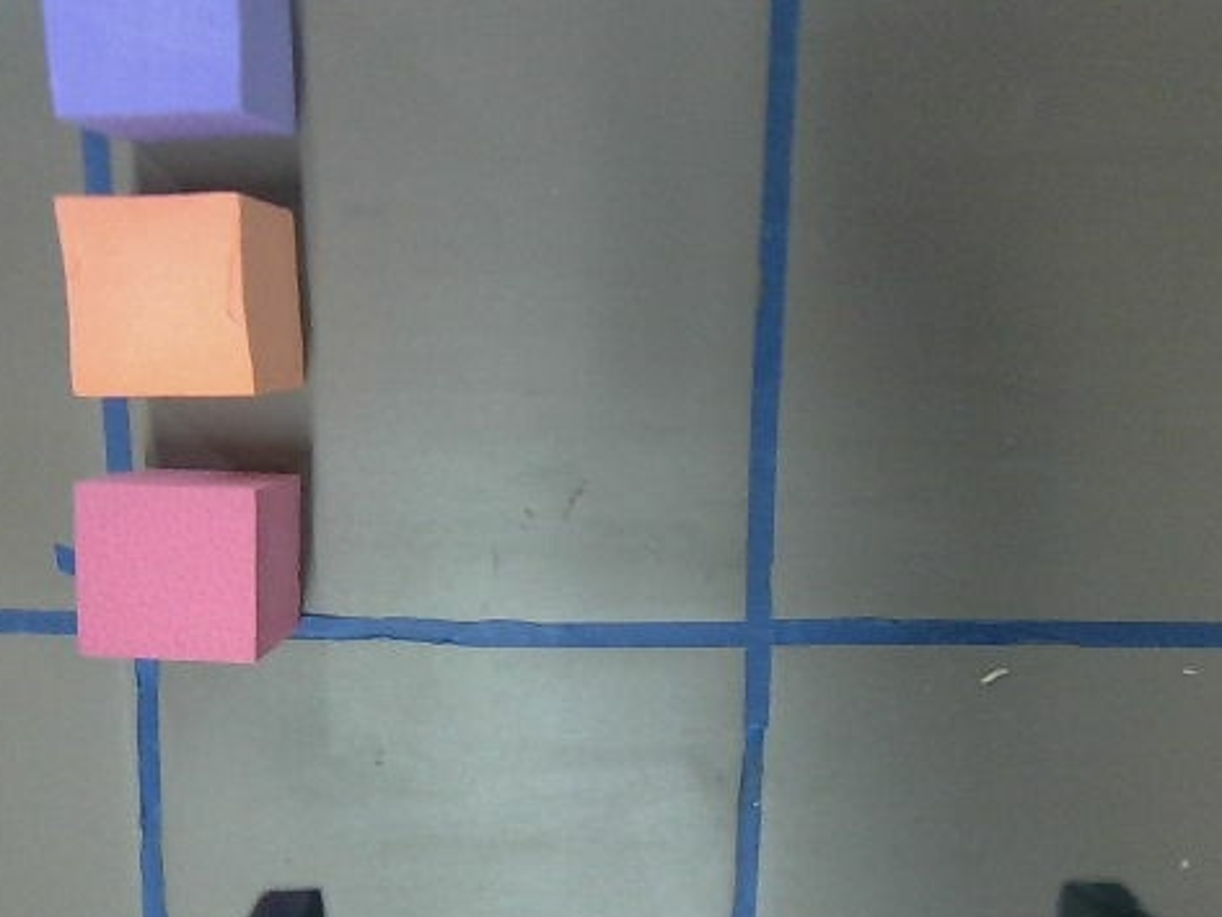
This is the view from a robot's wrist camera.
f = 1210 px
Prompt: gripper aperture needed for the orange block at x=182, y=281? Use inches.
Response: 3.0 in

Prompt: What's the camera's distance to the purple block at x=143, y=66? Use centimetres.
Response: 36.1 cm

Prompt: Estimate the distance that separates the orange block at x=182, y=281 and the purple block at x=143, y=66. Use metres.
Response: 0.062 m

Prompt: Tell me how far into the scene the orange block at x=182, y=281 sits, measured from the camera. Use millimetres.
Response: 377 mm

